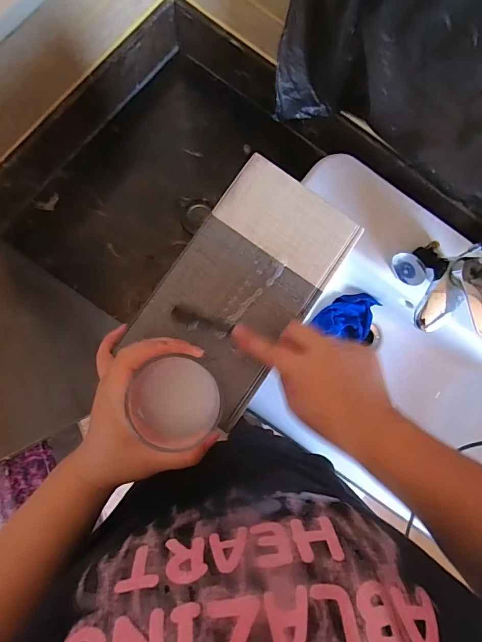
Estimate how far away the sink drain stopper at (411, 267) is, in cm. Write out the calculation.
Edges: (391, 269), (426, 269)
Real size: about 5.7 cm
Size in pixels = 426 - 391 = 35 px
Focal length: about 390 px
Depth = focal length * real size / size in pixels = 390 * 5.7 / 35 = 63.5 cm
